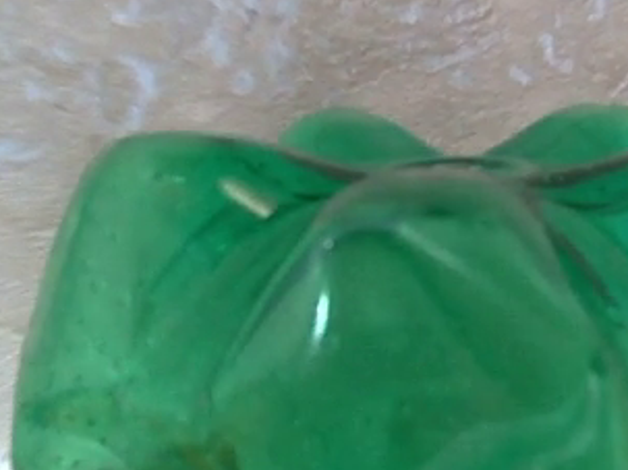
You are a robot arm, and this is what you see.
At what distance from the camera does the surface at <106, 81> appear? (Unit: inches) 4.8 inches from the camera.
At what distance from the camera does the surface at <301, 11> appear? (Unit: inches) 4.7 inches from the camera.
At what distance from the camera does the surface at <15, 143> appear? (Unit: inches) 4.9 inches from the camera.
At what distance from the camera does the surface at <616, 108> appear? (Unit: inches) 4.6 inches from the camera.
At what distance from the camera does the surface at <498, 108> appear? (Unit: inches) 4.7 inches from the camera.
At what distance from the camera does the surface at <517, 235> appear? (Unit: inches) 2.3 inches from the camera.
